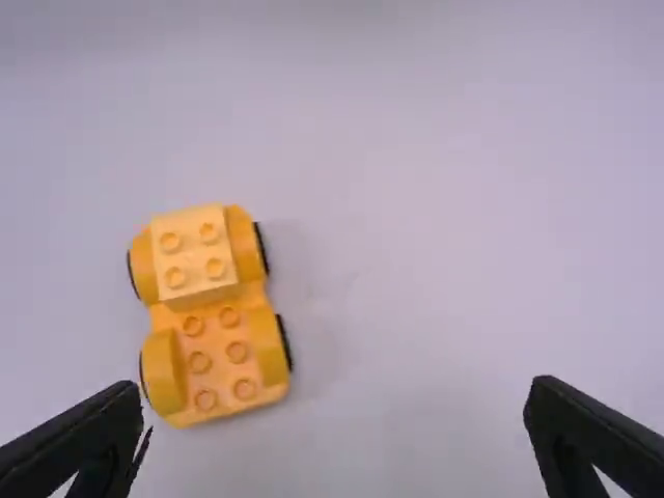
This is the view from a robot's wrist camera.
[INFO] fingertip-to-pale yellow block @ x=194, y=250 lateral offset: left 6.0 cm
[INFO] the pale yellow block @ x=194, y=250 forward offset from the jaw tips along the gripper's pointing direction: 8.5 cm
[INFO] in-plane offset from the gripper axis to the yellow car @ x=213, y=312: left 5.4 cm and down 2.8 cm
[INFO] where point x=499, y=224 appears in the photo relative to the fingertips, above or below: above
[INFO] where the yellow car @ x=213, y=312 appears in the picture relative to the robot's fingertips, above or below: above
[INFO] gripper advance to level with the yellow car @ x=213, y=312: 7.8 cm
